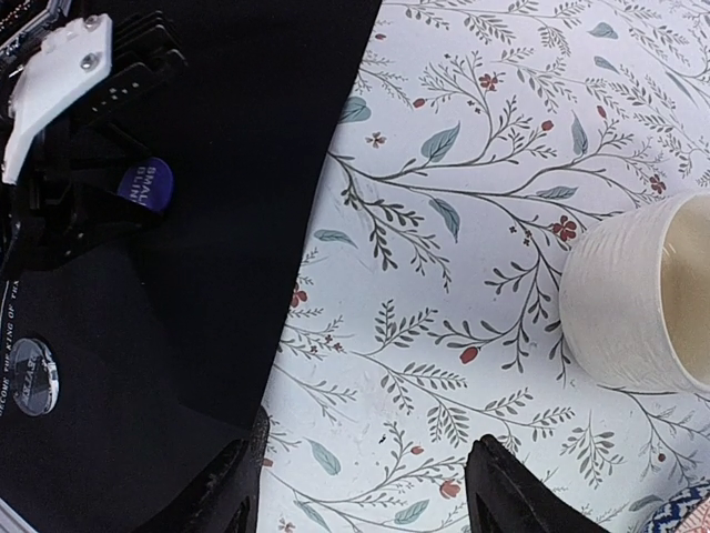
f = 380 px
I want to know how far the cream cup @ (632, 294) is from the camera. It's 12.7 cm away.
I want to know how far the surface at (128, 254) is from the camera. It's 21.6 cm away.
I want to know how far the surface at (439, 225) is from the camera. It's 20.7 cm away.
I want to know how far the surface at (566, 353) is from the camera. It's 19.1 cm away.
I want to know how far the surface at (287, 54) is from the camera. It's 22.9 cm away.
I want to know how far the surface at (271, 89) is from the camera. It's 22.6 cm away.
